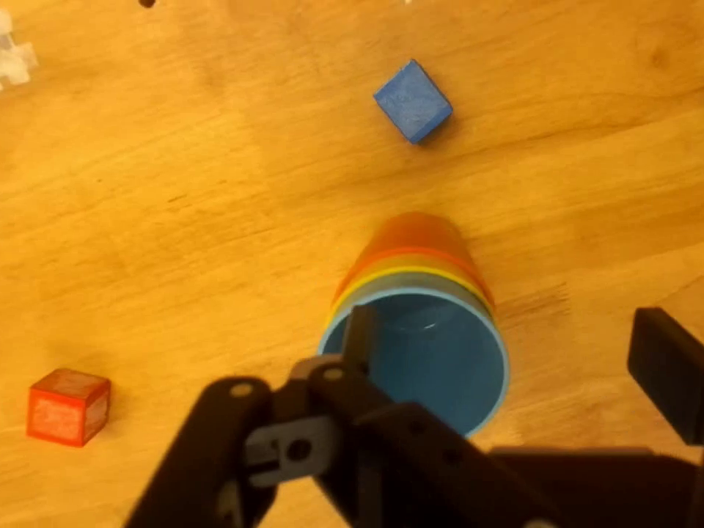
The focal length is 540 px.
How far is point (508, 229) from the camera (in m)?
0.323
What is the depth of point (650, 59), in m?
0.294
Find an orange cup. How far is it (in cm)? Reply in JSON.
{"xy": [421, 233], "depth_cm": 26.3}
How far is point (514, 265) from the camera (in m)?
0.329
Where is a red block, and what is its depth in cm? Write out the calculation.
Location: (69, 397)
Edge pixels: (62, 443), (74, 371)
Span in the image = √((74 − 62)² + (443 − 371)²) = 73 px
True span ≈ 4.6 cm
Depth = focal length × true span ÷ span in the image = 540 × 4.6 ÷ 73 = 34.0 cm
